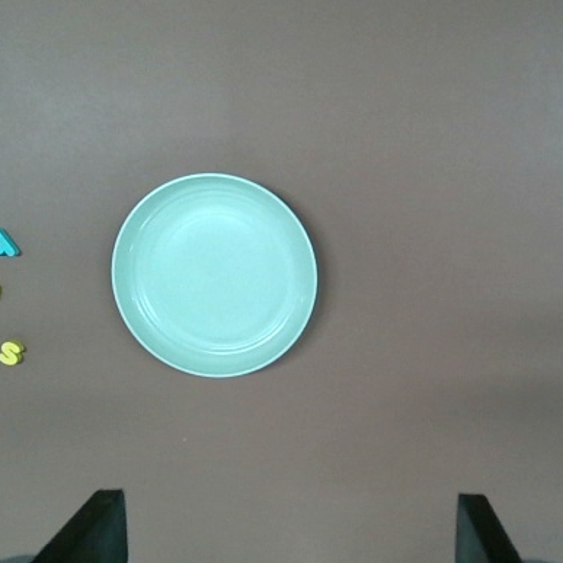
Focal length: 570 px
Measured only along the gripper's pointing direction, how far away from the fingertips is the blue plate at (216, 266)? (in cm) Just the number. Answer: 40.6
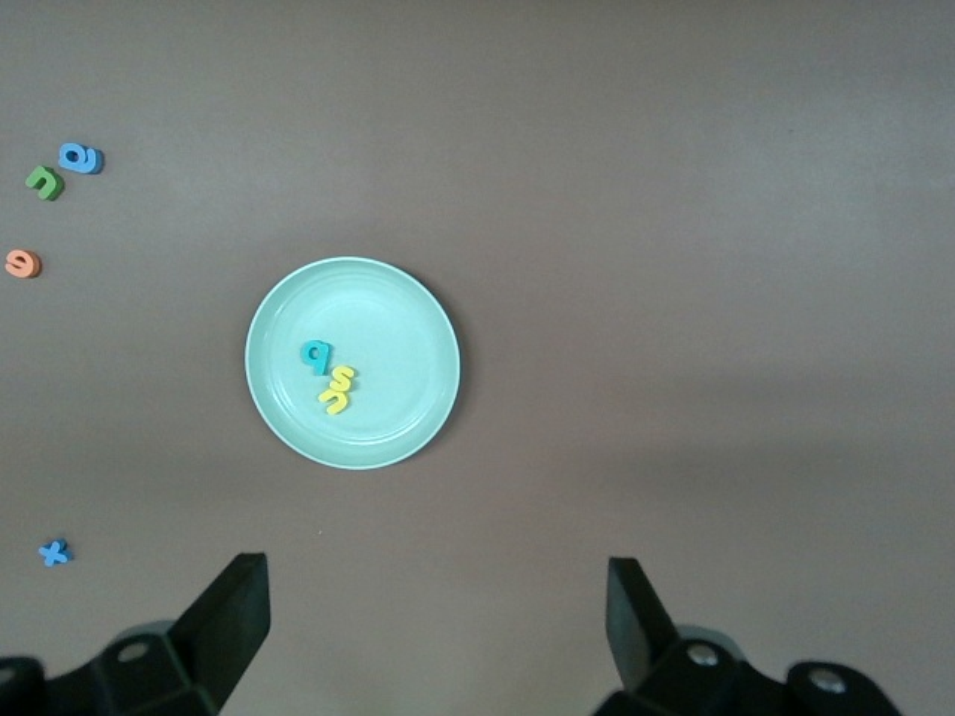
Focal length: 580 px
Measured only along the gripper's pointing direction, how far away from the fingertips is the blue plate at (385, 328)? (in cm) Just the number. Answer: 38.8
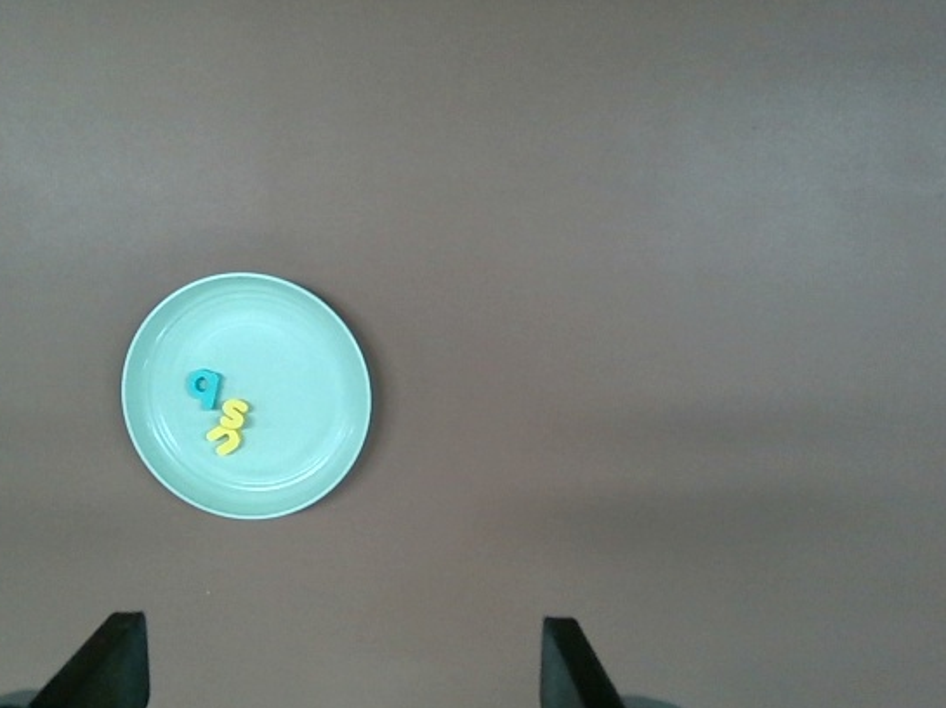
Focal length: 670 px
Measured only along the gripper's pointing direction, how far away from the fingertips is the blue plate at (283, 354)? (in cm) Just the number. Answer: 38.9
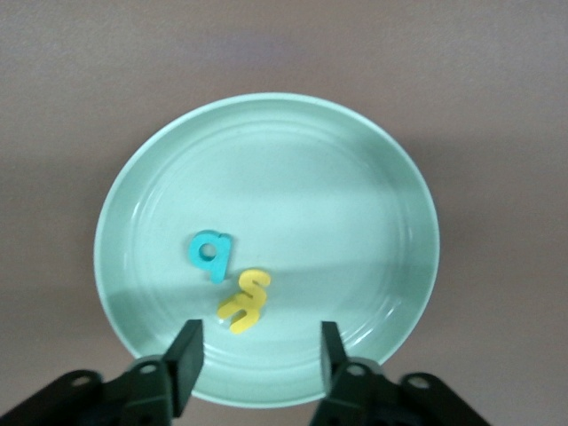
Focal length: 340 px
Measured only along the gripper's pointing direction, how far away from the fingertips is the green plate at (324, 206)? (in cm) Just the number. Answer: 5.6
